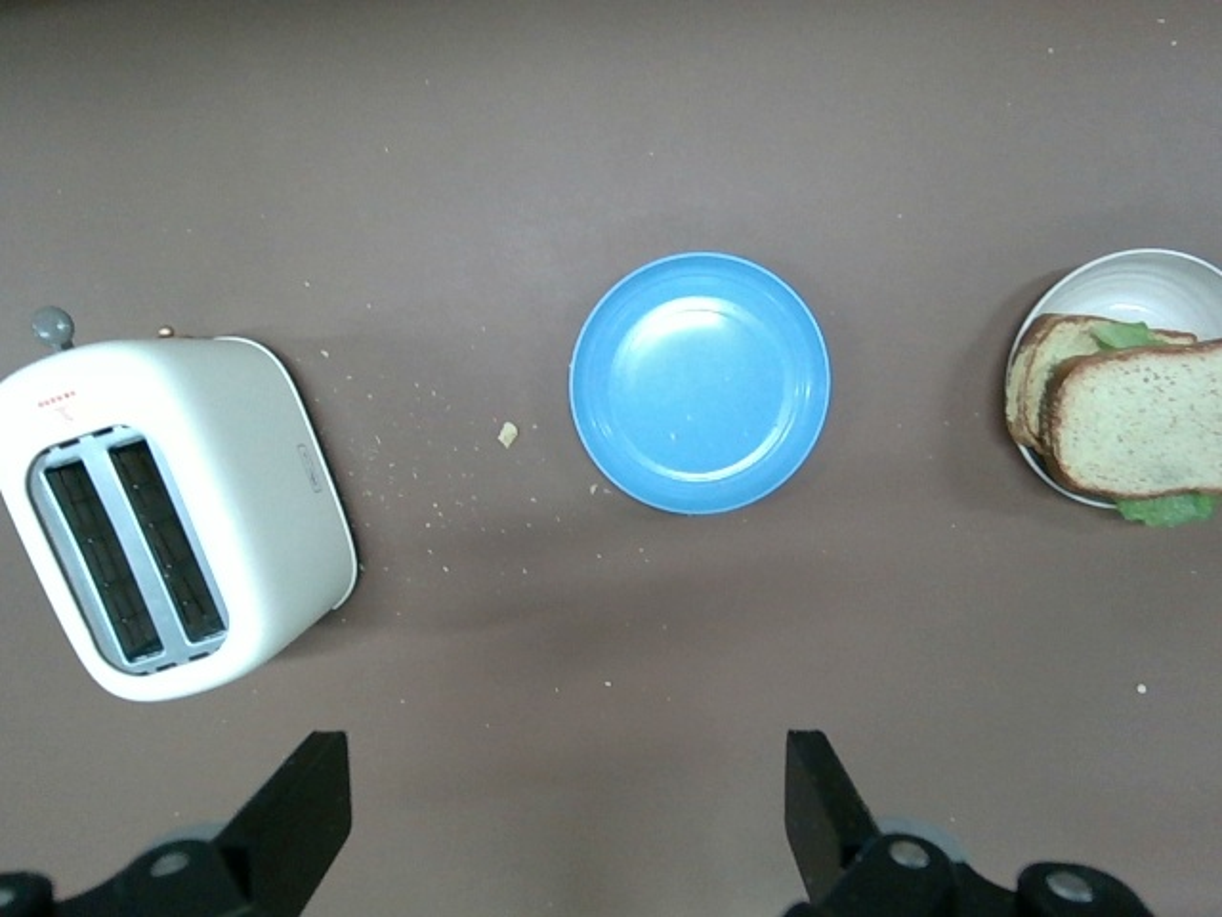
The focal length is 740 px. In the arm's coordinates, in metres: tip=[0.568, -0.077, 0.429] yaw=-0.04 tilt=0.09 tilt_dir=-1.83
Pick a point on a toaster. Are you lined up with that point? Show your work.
Toaster: pixel (167, 486)
Going straight down, the gripper lands at: (614, 450)
Error right in the picture ≈ -0.262 m
Error up in the picture ≈ 0.007 m (measured in the arm's xy plane; from this camera angle, the point appears below the landing spot)
Picture right, in the arm's axes = (cos(yaw), sin(yaw)) = (cos(-0.04), sin(-0.04)) = (0.999, -0.040)
Picture up, in the arm's axes = (-sin(yaw), cos(yaw)) = (0.040, 0.999)
Move = error right × picture right + error up × picture up = -0.262 × (0.999, -0.040) + 0.007 × (0.040, 0.999) = (-0.261, 0.017) m
Target = tip + move = (0.568, -0.077) + (-0.261, 0.017) = (0.307, -0.060) m
Length of the move = √((-0.261)² + 0.017²) = 0.262 m
Lined up (within 0.02 m)? 0.262 ≥ 0.02, so no
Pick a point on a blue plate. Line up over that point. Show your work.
Blue plate: pixel (701, 373)
Going straight down, the gripper lands at: (614, 450)
Error right in the picture ≈ 0.069 m
Error up in the picture ≈ 0.058 m
Picture right, in the arm's axes = (cos(yaw), sin(yaw)) = (cos(-0.04), sin(-0.04)) = (0.999, -0.040)
Picture up, in the arm's axes = (-sin(yaw), cos(yaw)) = (0.040, 0.999)
Move = error right × picture right + error up × picture up = 0.069 × (0.999, -0.040) + 0.058 × (0.040, 0.999) = (0.071, 0.055) m
Target = tip + move = (0.568, -0.077) + (0.071, 0.055) = (0.639, -0.022) m
Length of the move = √(0.071² + 0.055²) = 0.090 m
Lined up before the move (within 0.02 m)? 0.090 ≥ 0.02, so no
